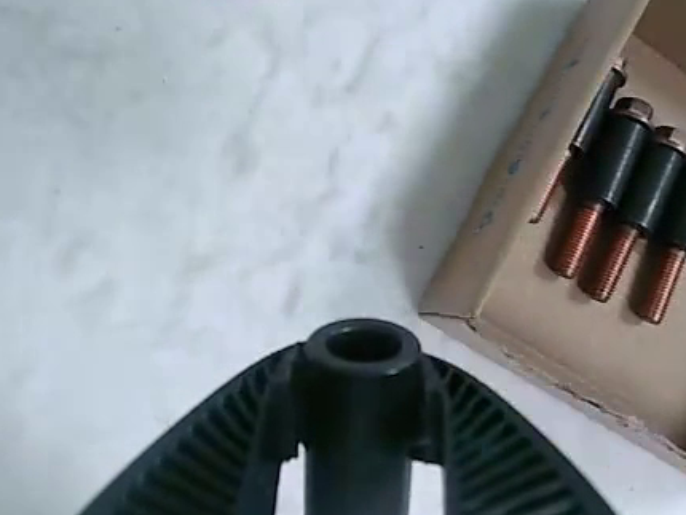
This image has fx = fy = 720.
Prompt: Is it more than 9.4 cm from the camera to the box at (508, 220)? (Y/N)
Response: Y

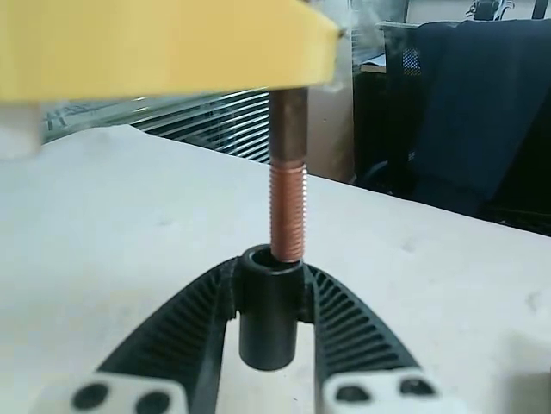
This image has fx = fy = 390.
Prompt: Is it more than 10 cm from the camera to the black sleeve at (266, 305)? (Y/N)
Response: Y

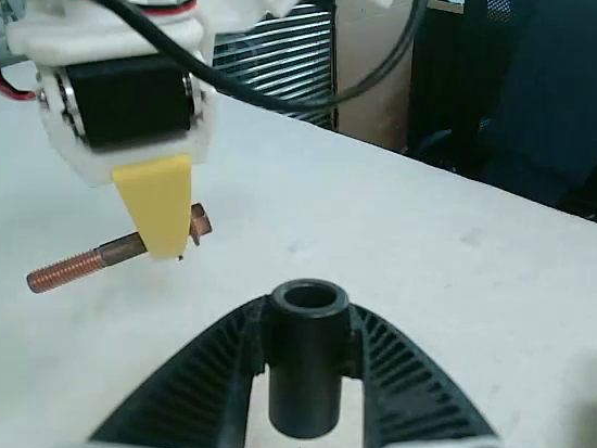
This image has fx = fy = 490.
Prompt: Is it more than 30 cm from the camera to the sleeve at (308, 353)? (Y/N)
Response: N

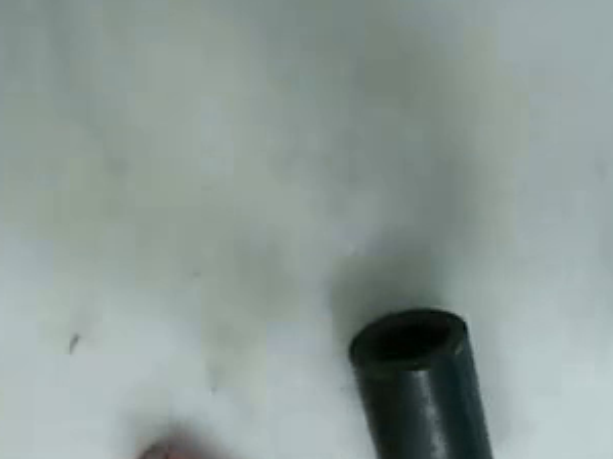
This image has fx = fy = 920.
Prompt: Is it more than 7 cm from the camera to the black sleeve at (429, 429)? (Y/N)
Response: Y

